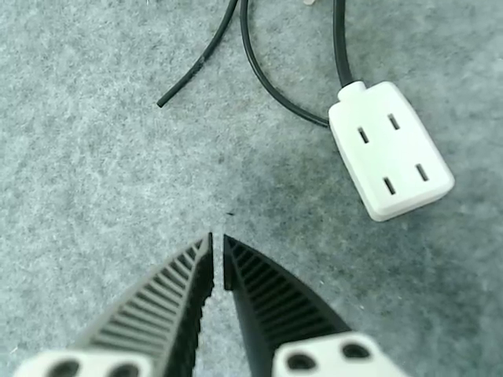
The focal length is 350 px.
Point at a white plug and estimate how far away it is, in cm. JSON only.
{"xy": [401, 173], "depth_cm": 12.9}
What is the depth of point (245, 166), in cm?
16.9
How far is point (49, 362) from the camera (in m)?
0.070
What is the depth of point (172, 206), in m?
0.177
